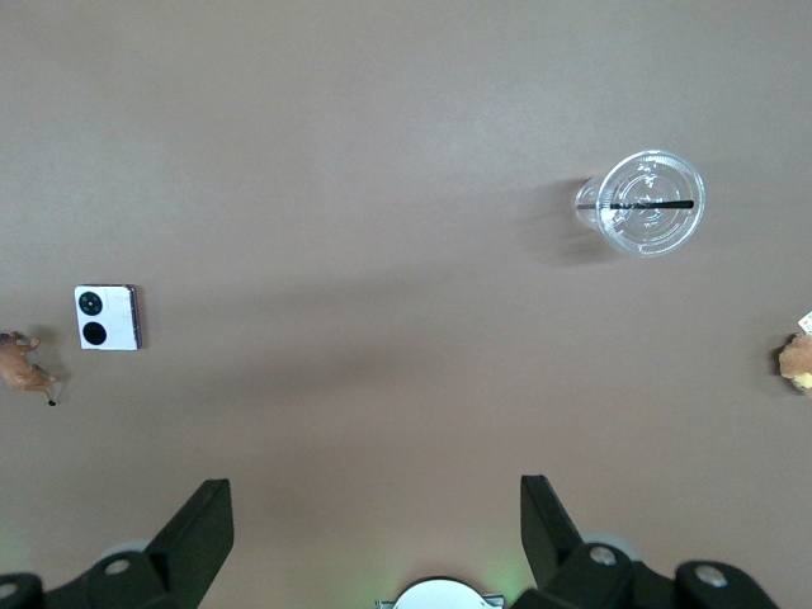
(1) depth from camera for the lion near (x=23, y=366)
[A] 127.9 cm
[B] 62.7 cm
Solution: B
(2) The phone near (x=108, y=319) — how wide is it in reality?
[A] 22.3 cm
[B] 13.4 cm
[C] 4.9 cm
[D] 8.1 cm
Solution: D
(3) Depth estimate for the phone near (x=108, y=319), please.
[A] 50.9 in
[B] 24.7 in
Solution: B
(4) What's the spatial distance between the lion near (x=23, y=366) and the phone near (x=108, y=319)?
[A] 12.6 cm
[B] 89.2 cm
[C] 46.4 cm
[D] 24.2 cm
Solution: A
